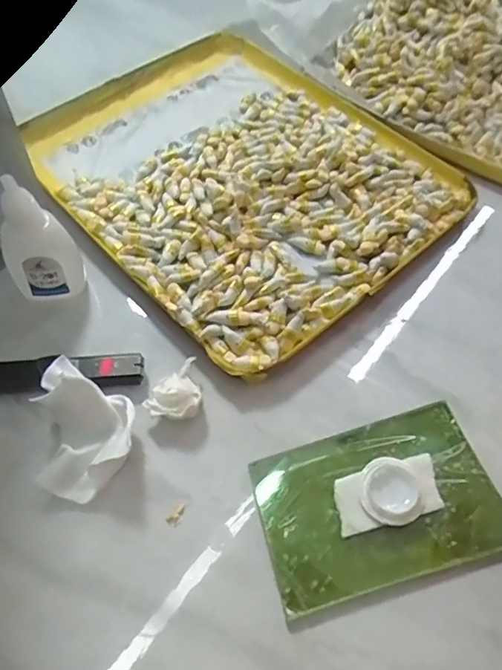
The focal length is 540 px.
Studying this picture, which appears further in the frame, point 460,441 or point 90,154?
point 90,154

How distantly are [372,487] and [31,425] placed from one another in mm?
160

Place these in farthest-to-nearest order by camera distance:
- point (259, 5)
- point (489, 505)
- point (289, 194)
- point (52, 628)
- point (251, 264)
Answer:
point (259, 5), point (289, 194), point (251, 264), point (489, 505), point (52, 628)

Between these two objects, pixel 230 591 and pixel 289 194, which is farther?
pixel 289 194

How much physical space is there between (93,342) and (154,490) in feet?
0.29

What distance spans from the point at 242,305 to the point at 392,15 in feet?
0.91

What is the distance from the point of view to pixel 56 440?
249mm

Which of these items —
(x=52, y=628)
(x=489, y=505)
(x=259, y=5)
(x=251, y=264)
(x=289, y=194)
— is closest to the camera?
(x=52, y=628)

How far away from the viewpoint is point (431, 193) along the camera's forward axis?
0.34m

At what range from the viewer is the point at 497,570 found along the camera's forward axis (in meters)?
0.22

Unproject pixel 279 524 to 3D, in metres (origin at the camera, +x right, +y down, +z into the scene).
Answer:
(0.012, 0.080, 0.228)

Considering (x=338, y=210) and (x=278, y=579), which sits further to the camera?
(x=338, y=210)

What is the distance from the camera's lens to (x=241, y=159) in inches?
13.76

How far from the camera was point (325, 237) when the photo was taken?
313 mm

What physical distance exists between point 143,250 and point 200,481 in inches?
5.29

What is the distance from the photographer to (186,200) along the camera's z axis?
13.00 inches

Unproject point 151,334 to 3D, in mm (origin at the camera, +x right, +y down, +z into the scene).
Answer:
(-52, 0, 283)

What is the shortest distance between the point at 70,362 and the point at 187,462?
74 mm

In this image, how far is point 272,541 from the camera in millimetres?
224

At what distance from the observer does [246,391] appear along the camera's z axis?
10.48 inches

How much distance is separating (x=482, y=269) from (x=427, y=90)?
0.14 metres

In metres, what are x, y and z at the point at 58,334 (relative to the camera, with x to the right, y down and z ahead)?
(-0.103, 0.000, 0.287)

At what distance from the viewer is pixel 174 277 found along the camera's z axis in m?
0.29
